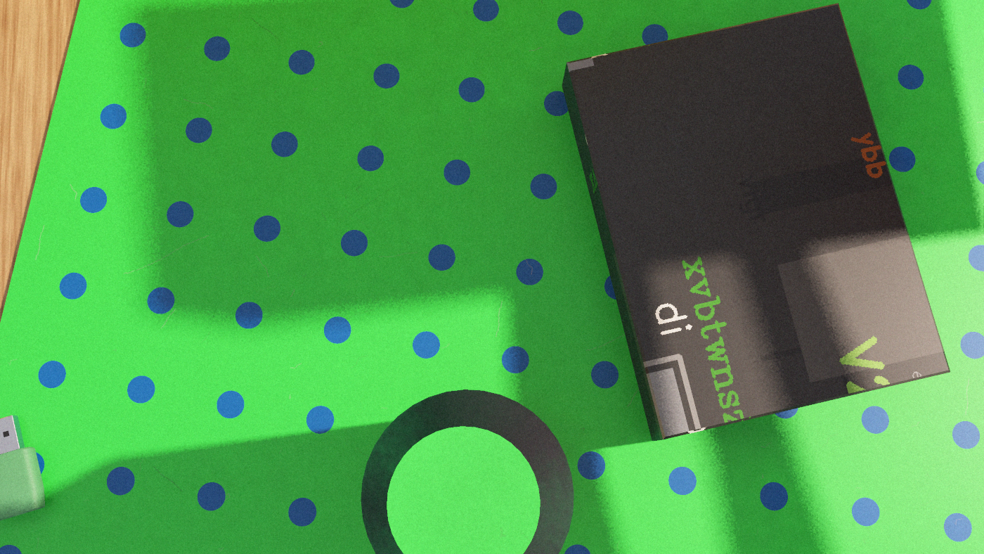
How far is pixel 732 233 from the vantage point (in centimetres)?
35.5

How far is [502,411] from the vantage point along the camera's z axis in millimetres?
249

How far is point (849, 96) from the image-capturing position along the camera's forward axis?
0.363m

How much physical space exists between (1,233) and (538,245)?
0.627 ft

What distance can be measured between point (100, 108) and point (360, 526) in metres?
0.177

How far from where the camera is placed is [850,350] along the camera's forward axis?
348mm

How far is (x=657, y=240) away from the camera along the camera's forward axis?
1.163 ft

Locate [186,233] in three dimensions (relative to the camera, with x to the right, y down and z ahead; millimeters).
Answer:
(-108, -15, 379)

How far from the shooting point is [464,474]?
0.210 m

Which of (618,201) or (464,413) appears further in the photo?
(618,201)

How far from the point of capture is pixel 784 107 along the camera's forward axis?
0.363 metres

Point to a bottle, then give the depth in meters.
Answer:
[467,480], 0.209 meters

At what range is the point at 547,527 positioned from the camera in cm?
24.0

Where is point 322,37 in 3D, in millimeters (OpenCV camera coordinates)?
(-62, -88, 392)

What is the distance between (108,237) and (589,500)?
7.56 inches

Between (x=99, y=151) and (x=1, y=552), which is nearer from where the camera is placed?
(x=1, y=552)

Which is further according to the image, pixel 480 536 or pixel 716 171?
pixel 716 171
